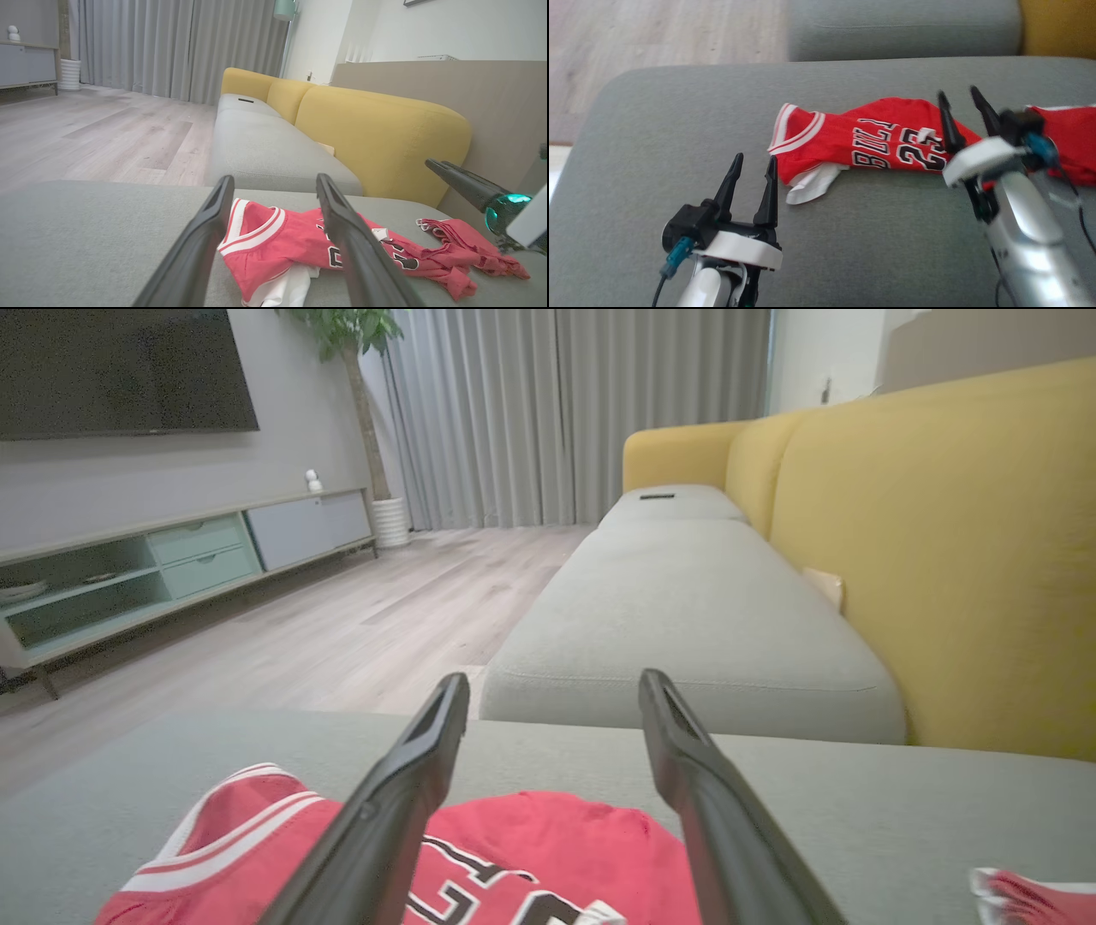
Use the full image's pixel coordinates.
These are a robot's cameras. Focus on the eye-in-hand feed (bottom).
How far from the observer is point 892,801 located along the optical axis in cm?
29.3

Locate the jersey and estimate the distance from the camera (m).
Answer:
(555, 831), 0.263 m

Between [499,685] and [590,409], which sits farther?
[590,409]

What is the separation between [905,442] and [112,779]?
1.056m

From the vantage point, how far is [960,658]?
0.449 meters

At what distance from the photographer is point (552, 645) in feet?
2.066

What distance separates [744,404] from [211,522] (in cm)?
340.3

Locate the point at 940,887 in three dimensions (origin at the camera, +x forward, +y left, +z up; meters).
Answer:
(0.228, -0.223, -0.134)

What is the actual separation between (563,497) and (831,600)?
10.236 feet

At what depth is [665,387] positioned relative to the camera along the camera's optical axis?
309.3 centimetres

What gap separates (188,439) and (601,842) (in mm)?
2899

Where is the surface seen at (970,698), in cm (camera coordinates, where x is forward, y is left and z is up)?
(44.0, -45.8, -5.0)

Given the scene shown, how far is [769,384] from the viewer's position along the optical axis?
2776 millimetres

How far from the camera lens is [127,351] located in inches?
67.31

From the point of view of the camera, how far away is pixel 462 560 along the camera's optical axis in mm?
2739

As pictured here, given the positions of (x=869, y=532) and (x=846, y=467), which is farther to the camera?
(x=846, y=467)

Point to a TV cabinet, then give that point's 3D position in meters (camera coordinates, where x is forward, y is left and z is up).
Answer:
(171, 557), at (1.767, 1.623, 0.411)

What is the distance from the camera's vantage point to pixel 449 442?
11.993ft

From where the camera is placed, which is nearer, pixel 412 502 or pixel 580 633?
pixel 580 633
